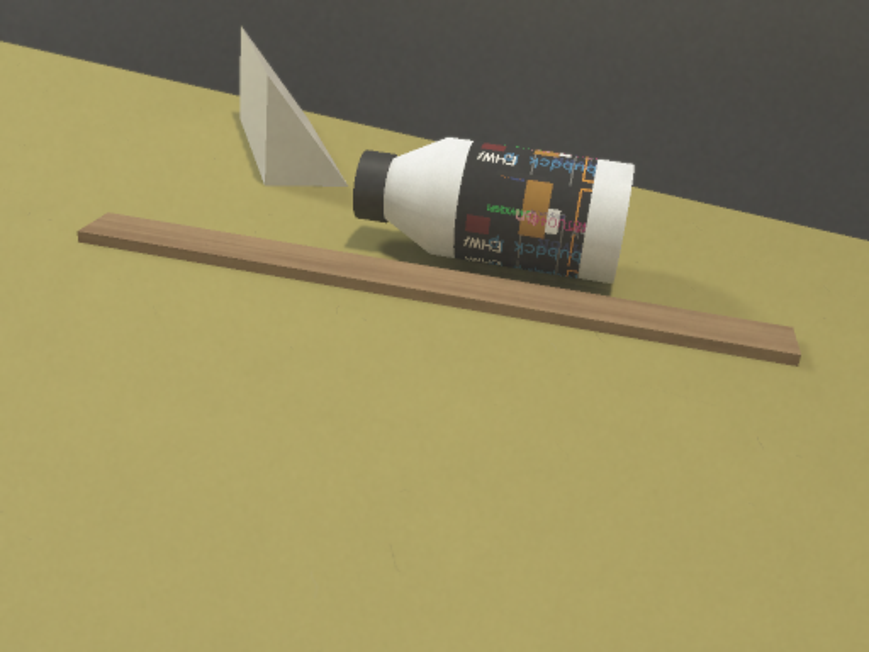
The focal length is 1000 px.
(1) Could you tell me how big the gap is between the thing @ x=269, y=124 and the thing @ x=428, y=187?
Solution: 0.06m
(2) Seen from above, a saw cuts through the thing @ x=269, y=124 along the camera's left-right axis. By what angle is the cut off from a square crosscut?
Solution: 18°
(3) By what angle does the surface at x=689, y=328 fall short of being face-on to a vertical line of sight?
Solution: 2°
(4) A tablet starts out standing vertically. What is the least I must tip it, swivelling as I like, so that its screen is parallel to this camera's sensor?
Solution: 25°
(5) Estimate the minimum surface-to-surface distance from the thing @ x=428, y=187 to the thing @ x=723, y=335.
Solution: 0.01m
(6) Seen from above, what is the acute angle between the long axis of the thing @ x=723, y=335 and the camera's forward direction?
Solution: 81°
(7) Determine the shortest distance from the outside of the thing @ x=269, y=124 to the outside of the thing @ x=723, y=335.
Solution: 0.08m
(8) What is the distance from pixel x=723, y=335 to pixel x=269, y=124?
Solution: 0.24m
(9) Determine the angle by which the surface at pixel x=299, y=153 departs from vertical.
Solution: 0°
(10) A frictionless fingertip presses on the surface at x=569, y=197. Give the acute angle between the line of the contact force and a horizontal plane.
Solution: 35°
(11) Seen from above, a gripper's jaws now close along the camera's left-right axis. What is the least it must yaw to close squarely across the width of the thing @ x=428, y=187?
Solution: 81°
